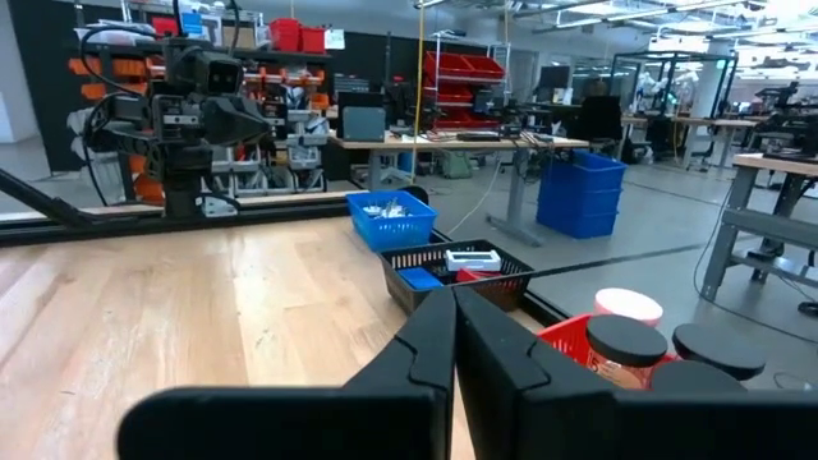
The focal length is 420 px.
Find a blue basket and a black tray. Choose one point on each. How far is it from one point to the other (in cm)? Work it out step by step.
Blue basket: at (592, 173), depth ~ 301.3 cm
Black tray: at (504, 288), depth ~ 45.5 cm
Gap across the image ~ 132.0 cm
Depth gap = 301.3 - 45.5 = 255.8 cm
Total distance = sqrt(gap across the image**2 + depth gap**2) = sqrt(132.0**2 + 255.8**2) = 287.9 cm
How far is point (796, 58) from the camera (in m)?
4.330
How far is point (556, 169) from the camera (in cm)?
325.1
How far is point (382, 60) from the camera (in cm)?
397.2
